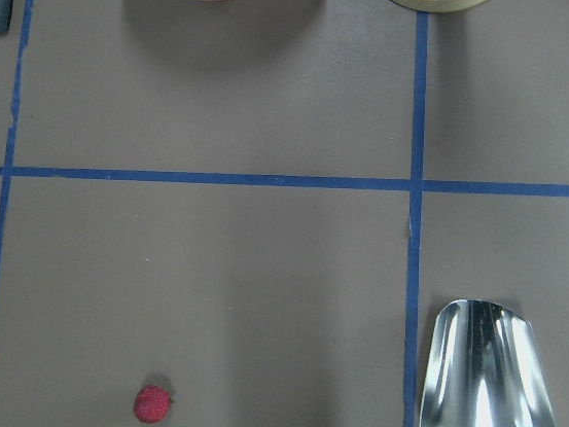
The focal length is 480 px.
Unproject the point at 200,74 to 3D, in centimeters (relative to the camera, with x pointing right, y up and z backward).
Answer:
(-8.1, 13.3, -45.2)

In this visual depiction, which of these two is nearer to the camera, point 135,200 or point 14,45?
point 135,200

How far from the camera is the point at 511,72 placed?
16.17 inches

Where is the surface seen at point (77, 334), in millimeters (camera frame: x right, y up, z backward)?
(-196, -115, -447)

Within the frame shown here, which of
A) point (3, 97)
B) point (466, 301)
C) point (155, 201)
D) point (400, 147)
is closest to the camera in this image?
point (466, 301)

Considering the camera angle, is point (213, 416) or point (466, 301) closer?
point (466, 301)

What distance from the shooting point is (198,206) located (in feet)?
1.447

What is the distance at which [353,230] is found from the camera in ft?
1.373

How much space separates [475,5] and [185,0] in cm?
27.0

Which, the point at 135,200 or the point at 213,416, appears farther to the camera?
the point at 135,200

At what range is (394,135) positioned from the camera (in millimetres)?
421

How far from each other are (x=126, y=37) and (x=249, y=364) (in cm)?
33.7

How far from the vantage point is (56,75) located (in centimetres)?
47.5

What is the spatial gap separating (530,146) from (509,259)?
97mm

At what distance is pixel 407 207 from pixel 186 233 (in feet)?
0.658

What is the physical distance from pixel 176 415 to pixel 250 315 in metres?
0.111

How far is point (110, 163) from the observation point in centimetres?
45.8

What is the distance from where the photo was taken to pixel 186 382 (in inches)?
16.85

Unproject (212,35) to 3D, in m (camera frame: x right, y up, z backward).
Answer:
(-0.069, 0.172, -0.454)

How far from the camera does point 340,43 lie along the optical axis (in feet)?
1.426

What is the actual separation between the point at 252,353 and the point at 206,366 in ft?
0.145

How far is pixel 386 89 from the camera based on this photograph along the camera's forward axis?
0.425 meters

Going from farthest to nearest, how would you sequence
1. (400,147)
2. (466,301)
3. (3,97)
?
(3,97), (400,147), (466,301)
